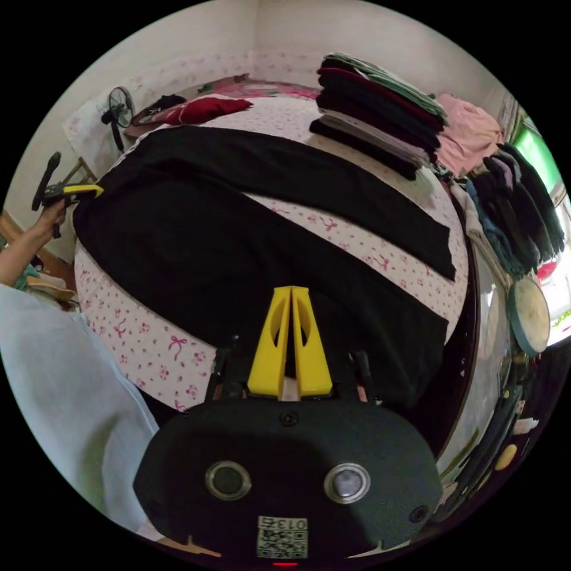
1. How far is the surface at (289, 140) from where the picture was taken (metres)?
0.326 m.
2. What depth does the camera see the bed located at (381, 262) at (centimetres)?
24.6 cm.
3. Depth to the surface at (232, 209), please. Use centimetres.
24.1 cm.
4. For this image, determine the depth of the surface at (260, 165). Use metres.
0.279 m.
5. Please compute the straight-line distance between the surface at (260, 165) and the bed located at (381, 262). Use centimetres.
29.3 cm.
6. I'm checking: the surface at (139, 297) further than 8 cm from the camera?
Yes.
